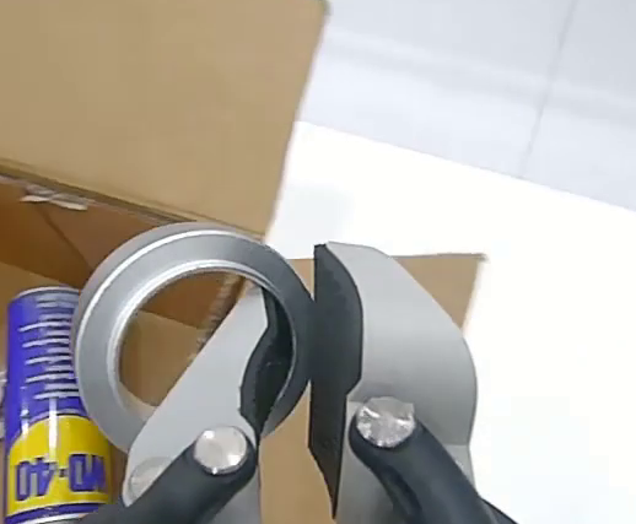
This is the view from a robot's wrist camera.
Compare the depth of the surface at 556,201 and the surface at 360,74; which is closer to the camera?
A. the surface at 556,201
B. the surface at 360,74
A
hey which is further back, the surface at 42,210 or the surface at 366,30
A. the surface at 366,30
B. the surface at 42,210
A
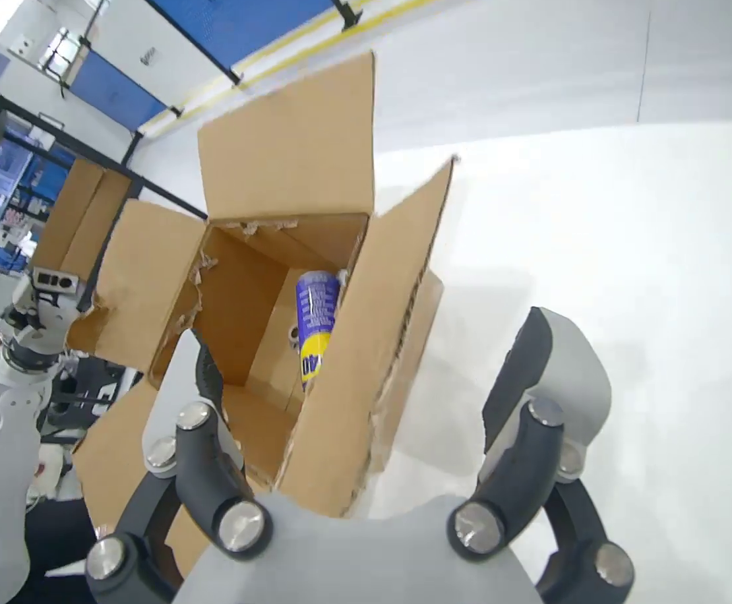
Compare the depth of the can @ 317,325 and the surface at 705,92; which is closer to the camera?
A. the surface at 705,92
B. the can @ 317,325
B
hey which is further back, the surface at 629,275 or the surface at 481,315
A. the surface at 629,275
B. the surface at 481,315
B
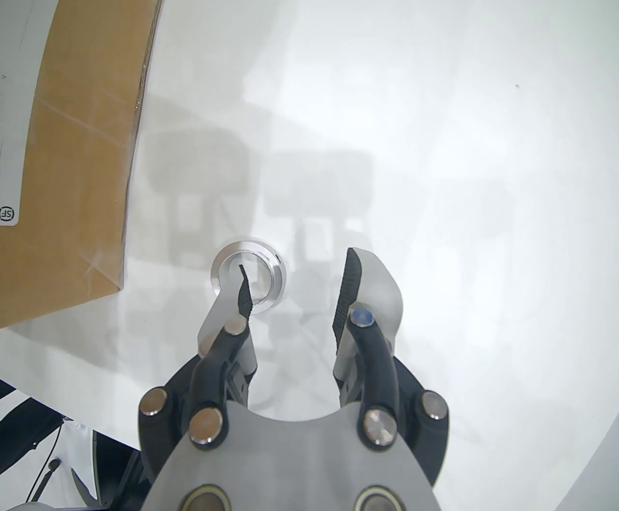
Compare the depth of the surface at 445,46 and the surface at 144,356; which is closer to the camera?
A. the surface at 144,356
B. the surface at 445,46
B
hey which is further back, the surface at 125,274 or the surface at 337,120
A. the surface at 337,120
B. the surface at 125,274
B
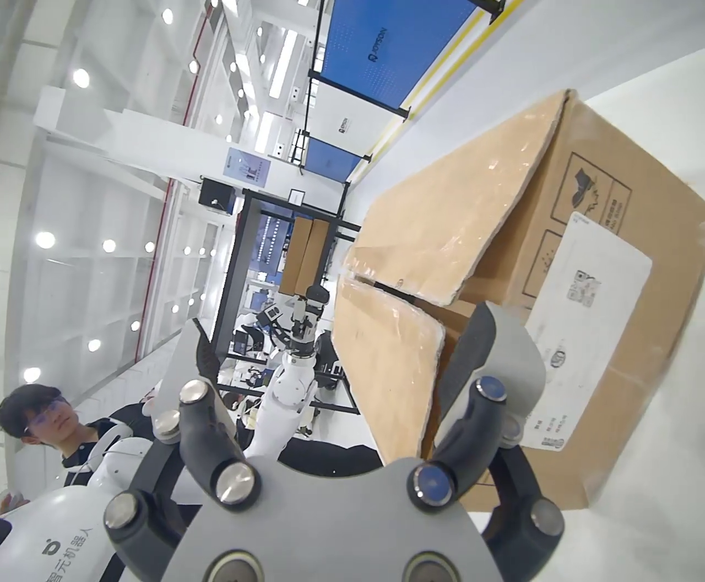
Compare the depth of the surface at 224,191 and the surface at 623,100; which is closer to the camera?
A. the surface at 224,191
B. the surface at 623,100
B
hey which is further back, the surface at 231,310 or the surface at 68,197
A. the surface at 231,310
B. the surface at 68,197
B
